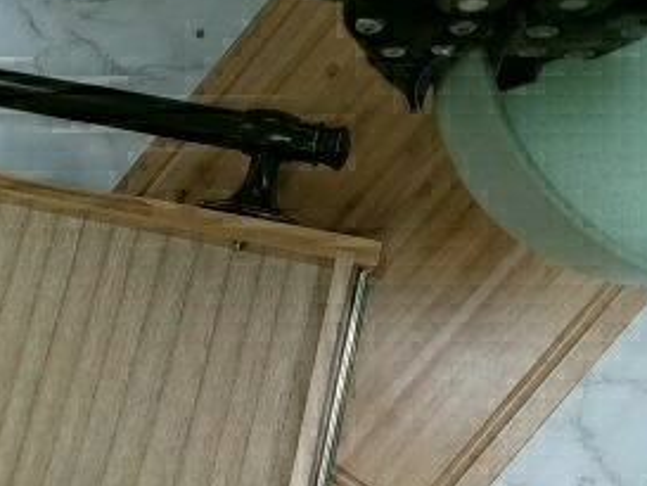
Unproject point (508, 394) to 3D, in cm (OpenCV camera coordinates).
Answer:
(10.9, 8.9, 43.6)

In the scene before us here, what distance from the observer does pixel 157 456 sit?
0.439 metres

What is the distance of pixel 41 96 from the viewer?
41.1 centimetres

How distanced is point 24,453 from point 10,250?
0.418ft

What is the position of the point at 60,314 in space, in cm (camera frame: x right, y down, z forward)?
(-16.5, 4.5, 45.5)

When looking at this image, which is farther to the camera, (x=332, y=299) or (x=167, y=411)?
(x=167, y=411)

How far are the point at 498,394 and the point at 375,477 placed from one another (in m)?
0.088

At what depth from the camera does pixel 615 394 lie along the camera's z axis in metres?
0.441

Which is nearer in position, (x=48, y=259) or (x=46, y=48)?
(x=48, y=259)

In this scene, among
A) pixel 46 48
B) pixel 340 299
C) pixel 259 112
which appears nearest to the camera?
pixel 340 299

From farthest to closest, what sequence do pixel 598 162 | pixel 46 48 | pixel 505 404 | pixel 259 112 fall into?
pixel 46 48 > pixel 505 404 > pixel 259 112 > pixel 598 162

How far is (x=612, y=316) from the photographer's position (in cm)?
43.8

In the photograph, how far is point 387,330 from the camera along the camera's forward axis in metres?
0.445

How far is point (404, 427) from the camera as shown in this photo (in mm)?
439

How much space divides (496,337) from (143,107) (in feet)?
0.801

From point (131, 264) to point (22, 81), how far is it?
124 mm

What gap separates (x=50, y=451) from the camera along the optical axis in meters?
0.447

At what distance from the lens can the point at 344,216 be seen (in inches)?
17.86

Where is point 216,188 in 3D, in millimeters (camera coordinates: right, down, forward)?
(-70, -36, 475)

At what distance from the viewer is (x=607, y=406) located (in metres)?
0.441

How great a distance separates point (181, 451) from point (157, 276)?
10.7 cm

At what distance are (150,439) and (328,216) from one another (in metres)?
0.173

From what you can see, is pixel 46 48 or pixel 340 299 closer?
pixel 340 299
